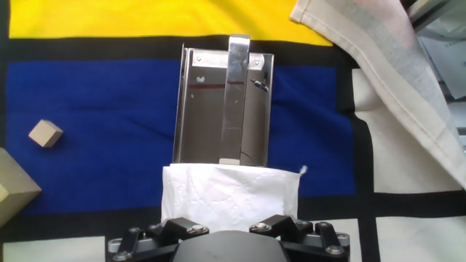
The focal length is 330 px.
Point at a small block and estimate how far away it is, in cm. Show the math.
Location: (44, 134)
Endpoints: (36, 126), (55, 141)
Apparent size = sqrt((55 - 36)^2 + (141 - 126)^2) = 24 px
Physical size: about 2.4 cm
Depth = focal length * physical size / apparent size = 330 * 2.4 / 24 = 33.0 cm
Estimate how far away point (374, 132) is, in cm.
36.7
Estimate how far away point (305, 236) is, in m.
0.15
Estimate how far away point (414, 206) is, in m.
0.36
